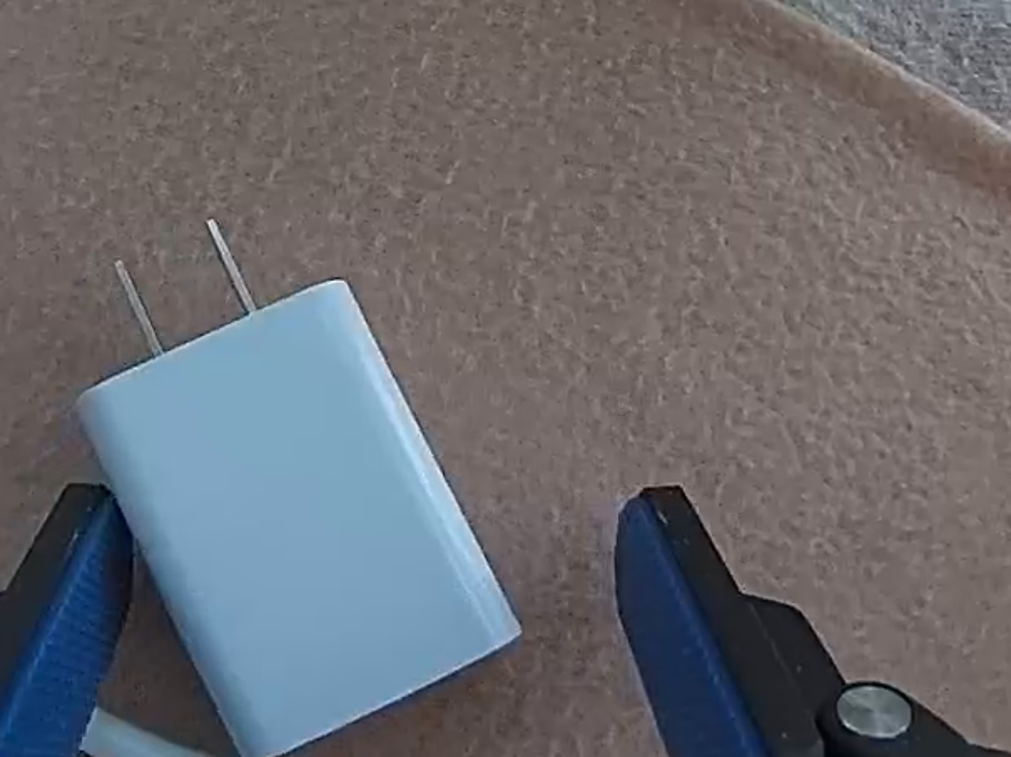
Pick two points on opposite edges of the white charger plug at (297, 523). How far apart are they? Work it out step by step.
True span ≈ 4.6 cm
Edges: (205, 335), (387, 706)
Span in the image = √((387 - 205)² + (706 - 335)²) = 413 px
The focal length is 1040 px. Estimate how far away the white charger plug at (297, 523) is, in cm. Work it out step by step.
Depth = focal length × true span / span in the image = 1040 × 4.6 / 413 = 11.6 cm
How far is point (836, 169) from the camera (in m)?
0.151
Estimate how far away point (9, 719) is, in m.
0.075
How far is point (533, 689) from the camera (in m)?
0.123
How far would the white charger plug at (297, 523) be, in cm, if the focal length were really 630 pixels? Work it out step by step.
Depth = focal length × true span / span in the image = 630 × 4.6 / 413 = 7.0 cm
